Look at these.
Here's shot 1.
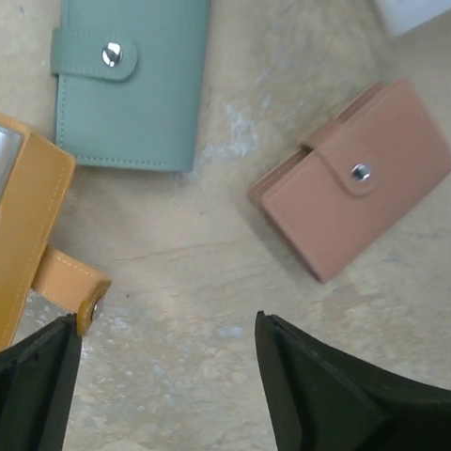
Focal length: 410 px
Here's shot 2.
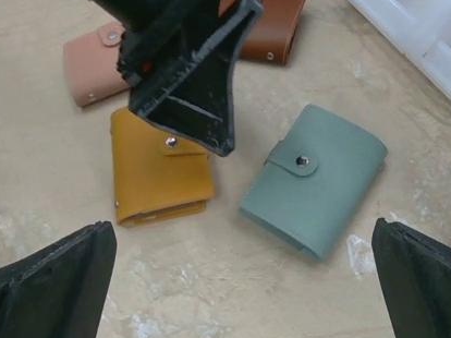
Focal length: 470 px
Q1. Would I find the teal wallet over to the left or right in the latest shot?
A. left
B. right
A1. B

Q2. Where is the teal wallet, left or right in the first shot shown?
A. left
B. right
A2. A

